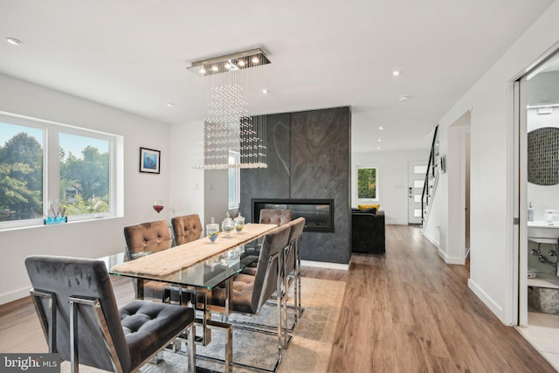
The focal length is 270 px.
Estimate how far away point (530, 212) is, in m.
3.025
